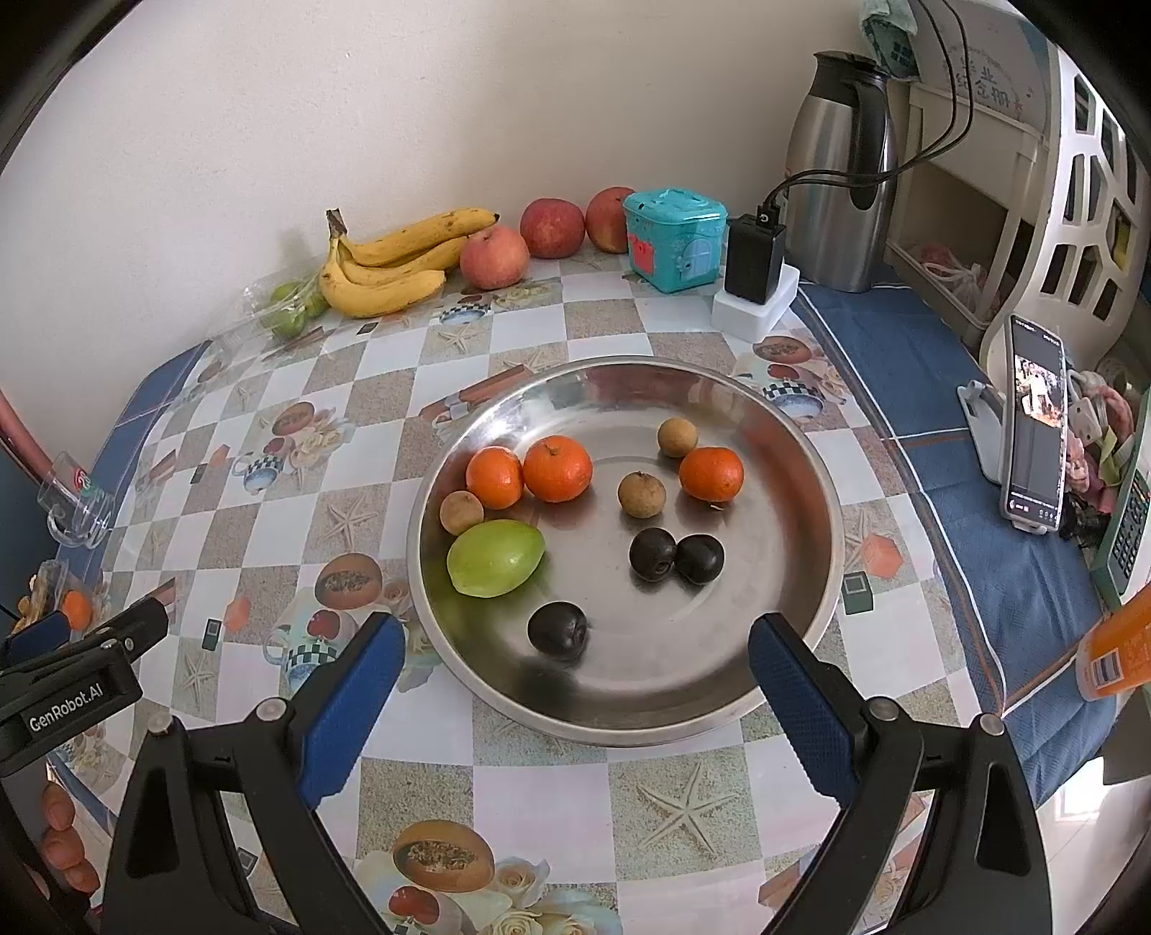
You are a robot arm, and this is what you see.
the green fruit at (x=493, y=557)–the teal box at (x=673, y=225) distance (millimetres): 306
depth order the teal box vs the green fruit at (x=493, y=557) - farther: teal box
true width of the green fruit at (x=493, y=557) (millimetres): 52
